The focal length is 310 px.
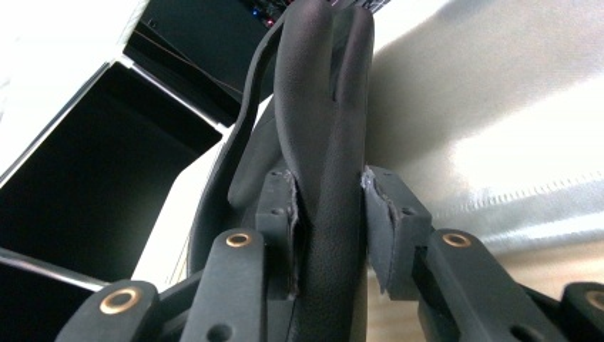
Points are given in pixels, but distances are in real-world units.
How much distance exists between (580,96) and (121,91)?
5.392 feet

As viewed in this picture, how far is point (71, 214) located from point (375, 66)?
54.10 inches

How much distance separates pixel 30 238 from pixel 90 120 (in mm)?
517

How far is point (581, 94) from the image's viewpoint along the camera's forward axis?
0.133m

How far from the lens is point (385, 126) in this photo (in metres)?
0.218

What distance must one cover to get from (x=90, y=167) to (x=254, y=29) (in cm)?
101.8

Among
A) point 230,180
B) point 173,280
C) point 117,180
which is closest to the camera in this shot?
point 230,180

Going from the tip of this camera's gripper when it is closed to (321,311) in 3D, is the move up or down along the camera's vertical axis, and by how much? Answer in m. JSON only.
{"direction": "down", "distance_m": 0.027}

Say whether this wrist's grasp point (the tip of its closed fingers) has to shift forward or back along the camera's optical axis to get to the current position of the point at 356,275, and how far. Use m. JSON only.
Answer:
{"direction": "back", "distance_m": 0.032}

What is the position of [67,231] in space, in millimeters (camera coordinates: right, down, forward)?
(-903, 236, 1186)

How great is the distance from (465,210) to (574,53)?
90mm

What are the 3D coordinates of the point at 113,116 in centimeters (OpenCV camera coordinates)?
(-85.6, -24.8, 140.0)

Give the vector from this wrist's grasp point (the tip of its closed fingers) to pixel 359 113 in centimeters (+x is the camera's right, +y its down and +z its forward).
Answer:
(1.7, -3.2, 2.3)

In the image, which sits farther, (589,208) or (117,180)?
(117,180)

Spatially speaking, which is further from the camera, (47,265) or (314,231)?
(47,265)

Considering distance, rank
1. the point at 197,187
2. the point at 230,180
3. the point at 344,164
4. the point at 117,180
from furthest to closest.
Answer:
the point at 117,180, the point at 197,187, the point at 230,180, the point at 344,164

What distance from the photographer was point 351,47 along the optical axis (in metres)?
0.166

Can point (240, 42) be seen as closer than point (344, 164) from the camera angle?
No

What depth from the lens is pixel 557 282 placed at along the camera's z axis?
0.112 m

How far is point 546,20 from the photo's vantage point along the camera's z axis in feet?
0.538

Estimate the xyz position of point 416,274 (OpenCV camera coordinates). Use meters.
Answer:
(0.027, 0.024, 0.072)

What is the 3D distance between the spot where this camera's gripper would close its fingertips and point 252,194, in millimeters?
64

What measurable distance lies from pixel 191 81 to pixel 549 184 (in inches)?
62.08

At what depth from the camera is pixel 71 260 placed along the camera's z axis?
46.21 inches

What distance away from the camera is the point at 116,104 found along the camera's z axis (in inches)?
55.90

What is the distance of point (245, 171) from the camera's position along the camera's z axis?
17.8 centimetres

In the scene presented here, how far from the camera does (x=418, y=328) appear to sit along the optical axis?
0.128 metres
